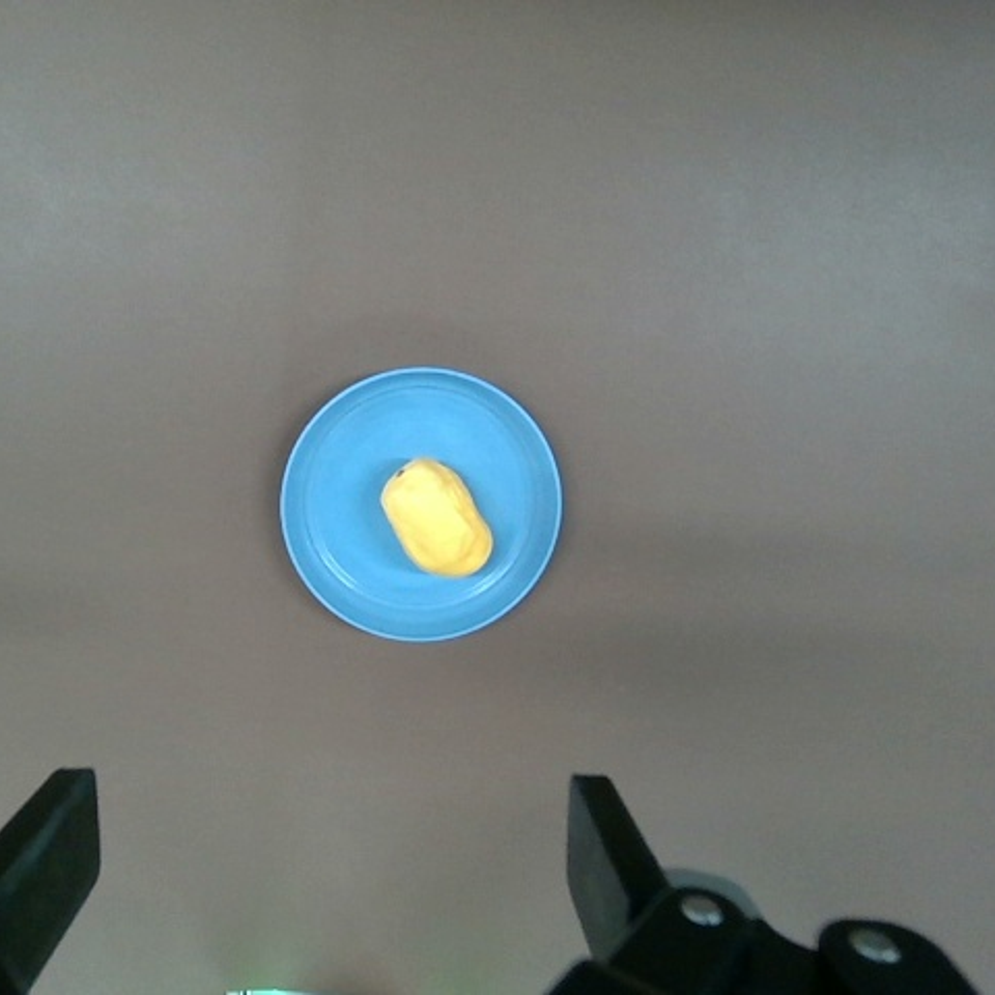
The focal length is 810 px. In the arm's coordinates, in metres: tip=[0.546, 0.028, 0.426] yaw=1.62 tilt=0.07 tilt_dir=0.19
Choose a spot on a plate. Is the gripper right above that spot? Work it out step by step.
Plate: at (349, 517)
Where the gripper would land: (365, 475)
Gap right in the image ≈ -0.014 m
Gap up in the image ≈ -0.030 m
Image right, in the arm's axes = (cos(yaw), sin(yaw)) = (cos(1.62), sin(1.62)) = (-0.049, 0.999)
Image up, in the arm's axes = (-sin(yaw), cos(yaw)) = (-0.999, -0.049)
Move = gap right × image right + gap up × image up = -0.014 × (-0.049, 0.999) + (-0.030) × (-0.999, -0.049) = (0.031, -0.013) m
Goal = tip + move = (0.546, 0.028) + (0.031, -0.013) = (0.577, 0.015) m
Distance to move = √(0.031² + (-0.013)²) = 0.034 m
Lined up (within 0.02 m)? 0.034 ≥ 0.02, so no
